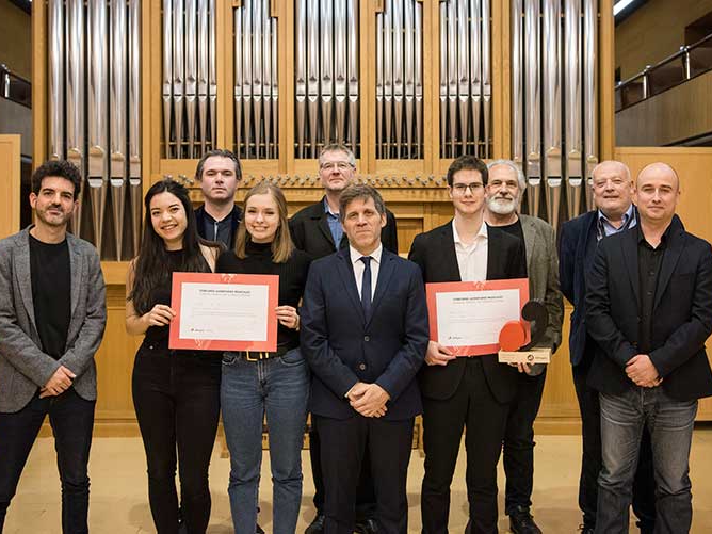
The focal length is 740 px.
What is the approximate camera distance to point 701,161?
5.63 m

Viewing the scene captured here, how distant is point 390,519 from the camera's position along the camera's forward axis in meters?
2.81

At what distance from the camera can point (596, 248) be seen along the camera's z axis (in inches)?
123

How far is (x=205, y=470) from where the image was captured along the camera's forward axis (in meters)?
2.95

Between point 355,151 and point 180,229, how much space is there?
9.24 ft

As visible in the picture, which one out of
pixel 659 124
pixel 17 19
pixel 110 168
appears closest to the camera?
pixel 110 168

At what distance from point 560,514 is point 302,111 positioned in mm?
3266

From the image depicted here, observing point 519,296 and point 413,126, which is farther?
point 413,126

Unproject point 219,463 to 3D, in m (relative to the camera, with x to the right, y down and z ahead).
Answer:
(-0.91, 1.30, 4.90)

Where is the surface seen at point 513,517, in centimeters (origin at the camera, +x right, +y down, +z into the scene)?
(77, 123, 362)

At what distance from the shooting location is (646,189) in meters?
2.83

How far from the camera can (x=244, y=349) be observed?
281 cm

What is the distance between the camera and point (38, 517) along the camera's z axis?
12.7 feet

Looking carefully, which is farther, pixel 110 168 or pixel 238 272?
pixel 110 168

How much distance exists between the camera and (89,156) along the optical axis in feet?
17.9

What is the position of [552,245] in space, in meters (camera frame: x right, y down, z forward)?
(0.93, -0.10, 3.50)

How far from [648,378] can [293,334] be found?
1.36m

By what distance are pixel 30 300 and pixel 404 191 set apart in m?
3.17

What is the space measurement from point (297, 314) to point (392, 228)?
0.90 meters

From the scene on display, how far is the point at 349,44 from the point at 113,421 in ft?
10.9

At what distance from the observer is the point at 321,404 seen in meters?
2.81

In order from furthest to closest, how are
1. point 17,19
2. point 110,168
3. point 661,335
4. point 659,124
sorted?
point 17,19 > point 659,124 > point 110,168 > point 661,335
